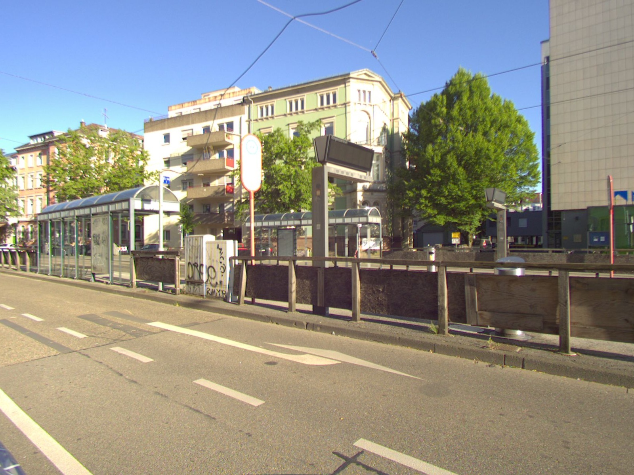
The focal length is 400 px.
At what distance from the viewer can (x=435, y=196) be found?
29786mm

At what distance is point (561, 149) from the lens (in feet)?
114

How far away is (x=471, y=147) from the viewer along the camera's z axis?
29.1 meters

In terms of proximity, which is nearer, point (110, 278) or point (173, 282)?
point (173, 282)

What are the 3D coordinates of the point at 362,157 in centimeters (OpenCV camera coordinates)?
(90, -156, 799)

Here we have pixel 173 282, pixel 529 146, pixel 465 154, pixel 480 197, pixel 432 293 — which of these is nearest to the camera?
pixel 432 293

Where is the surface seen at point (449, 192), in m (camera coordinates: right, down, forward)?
(9.74, -3.23, 29.97)

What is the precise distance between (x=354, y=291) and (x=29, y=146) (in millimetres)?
70808

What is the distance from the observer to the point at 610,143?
32672mm

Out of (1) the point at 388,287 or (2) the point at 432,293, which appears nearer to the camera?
(2) the point at 432,293

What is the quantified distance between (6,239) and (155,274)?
65936 millimetres

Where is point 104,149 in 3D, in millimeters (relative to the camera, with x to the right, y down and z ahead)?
(-22521, -9041, 40457)

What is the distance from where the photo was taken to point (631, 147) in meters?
31.9

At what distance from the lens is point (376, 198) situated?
35.1 meters

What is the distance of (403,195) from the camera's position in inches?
1303

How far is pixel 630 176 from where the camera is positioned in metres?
31.9

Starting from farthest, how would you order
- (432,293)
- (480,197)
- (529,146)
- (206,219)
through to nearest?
(206,219) → (480,197) → (529,146) → (432,293)

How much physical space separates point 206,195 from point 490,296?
3826cm

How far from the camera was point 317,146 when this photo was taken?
7239 millimetres

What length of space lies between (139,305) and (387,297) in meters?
5.95

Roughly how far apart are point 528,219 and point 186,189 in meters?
53.5

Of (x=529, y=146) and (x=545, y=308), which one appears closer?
(x=545, y=308)

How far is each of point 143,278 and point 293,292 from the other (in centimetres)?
570
